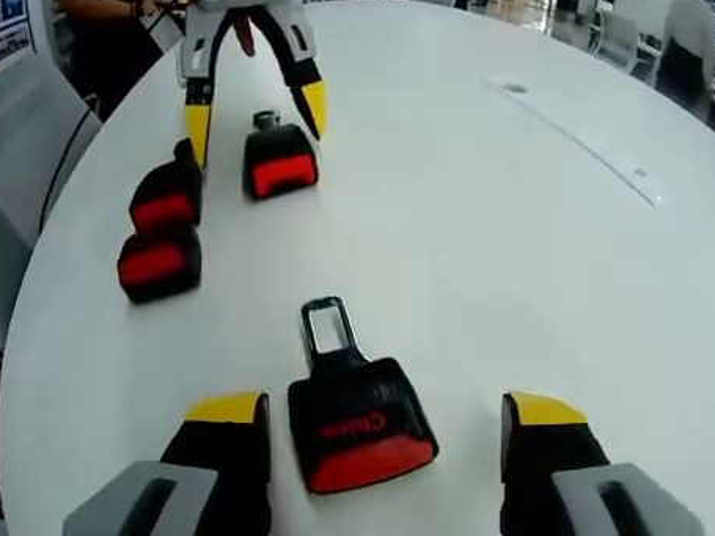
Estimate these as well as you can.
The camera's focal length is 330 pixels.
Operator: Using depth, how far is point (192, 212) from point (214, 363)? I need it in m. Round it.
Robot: ~0.11 m
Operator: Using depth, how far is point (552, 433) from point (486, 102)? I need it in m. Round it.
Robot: ~0.38 m
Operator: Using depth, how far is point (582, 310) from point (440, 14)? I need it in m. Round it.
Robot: ~1.21 m
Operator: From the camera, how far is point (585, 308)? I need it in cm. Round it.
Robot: ~16 cm
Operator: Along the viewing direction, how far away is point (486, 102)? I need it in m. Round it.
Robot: ~0.34 m
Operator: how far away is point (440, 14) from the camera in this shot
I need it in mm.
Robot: ~910 mm
